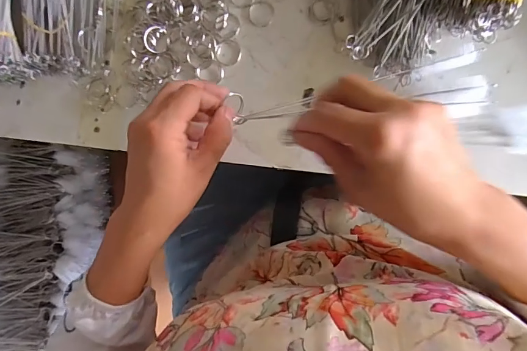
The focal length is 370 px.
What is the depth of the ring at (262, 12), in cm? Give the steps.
Edges: (260, 1), (260, 27)
Real span ≈ 2.5 cm
Apparent span = 27 − 1 = 26 px
Distance = focal length × real span ÷ apparent span = 370 × 2.5 ÷ 26 = 35.6 cm
